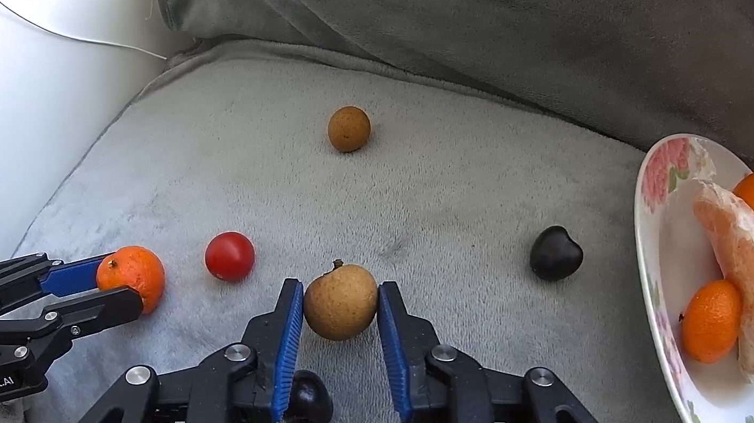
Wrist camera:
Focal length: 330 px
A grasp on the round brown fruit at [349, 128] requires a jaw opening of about 2.6 cm.
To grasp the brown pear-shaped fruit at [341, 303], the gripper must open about 2.9 cm.
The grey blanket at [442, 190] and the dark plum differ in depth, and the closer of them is the dark plum.
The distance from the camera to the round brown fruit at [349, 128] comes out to 18.4 cm.
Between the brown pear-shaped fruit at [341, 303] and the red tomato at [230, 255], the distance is 6.8 cm.
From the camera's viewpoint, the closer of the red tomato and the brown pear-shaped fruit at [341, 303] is the brown pear-shaped fruit.
